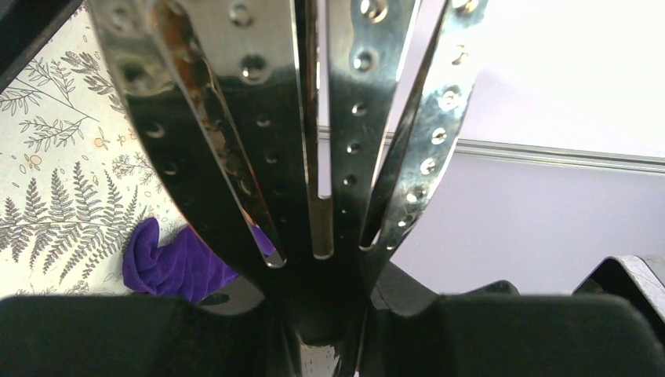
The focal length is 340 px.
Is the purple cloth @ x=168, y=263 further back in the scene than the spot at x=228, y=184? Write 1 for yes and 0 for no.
1

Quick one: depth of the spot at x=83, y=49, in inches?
10.8 in.

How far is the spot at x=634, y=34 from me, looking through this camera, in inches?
19.8 in.

